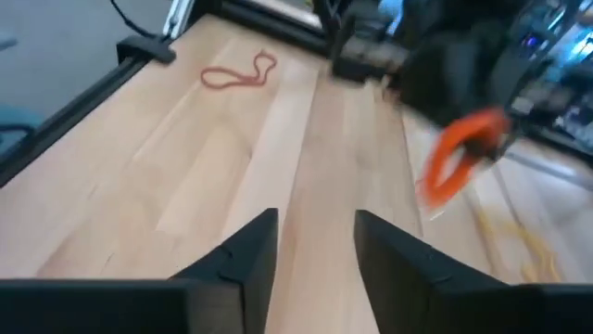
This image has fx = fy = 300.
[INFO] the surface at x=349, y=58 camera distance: 8.7 in
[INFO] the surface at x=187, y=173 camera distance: 10.2 in
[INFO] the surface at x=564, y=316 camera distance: 1.4 in
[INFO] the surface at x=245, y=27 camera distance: 19.1 in
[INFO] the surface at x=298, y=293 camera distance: 8.6 in
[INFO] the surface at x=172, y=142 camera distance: 10.9 in
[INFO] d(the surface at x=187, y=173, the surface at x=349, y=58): 6.4 in
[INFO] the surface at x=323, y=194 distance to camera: 11.5 in
